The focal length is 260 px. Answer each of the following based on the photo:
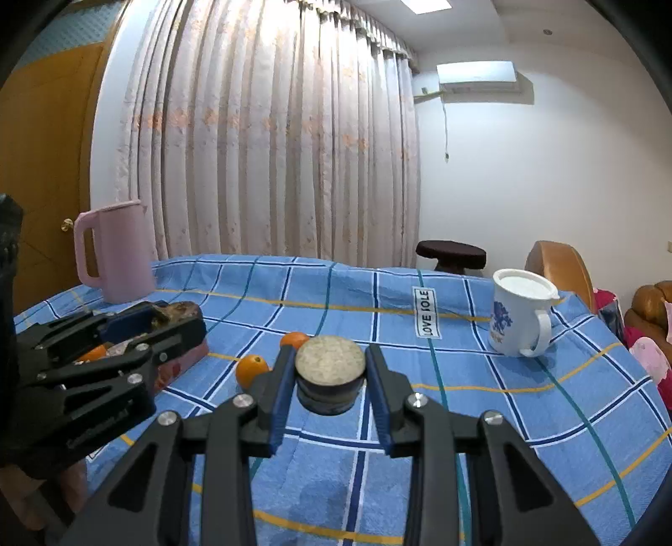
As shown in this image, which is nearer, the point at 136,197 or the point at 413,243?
the point at 136,197

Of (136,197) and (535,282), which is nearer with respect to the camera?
(535,282)

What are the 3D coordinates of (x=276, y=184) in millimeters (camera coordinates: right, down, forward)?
(-294, -583, 1356)

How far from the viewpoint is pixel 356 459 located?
16.2 centimetres

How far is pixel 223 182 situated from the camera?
1142mm

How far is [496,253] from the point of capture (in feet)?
6.801

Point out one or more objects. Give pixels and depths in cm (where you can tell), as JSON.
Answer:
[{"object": "box", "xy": [185, 361]}, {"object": "small round cup", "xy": [330, 378], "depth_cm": 10.5}, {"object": "brown fruit", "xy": [181, 310], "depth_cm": 15.0}]

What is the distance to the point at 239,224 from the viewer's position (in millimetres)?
1286

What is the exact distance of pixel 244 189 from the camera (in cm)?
127.3

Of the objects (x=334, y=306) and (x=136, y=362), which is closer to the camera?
(x=136, y=362)

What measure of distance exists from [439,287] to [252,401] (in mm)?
370

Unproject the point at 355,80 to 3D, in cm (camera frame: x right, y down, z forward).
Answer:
(20.6, -156.0, 146.1)

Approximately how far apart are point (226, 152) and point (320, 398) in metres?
1.341

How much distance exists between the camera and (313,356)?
0.115m

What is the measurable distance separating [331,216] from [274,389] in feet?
5.438

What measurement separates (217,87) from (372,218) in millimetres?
1552

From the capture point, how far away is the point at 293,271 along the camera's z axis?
17.90 inches

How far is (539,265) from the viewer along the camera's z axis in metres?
1.019
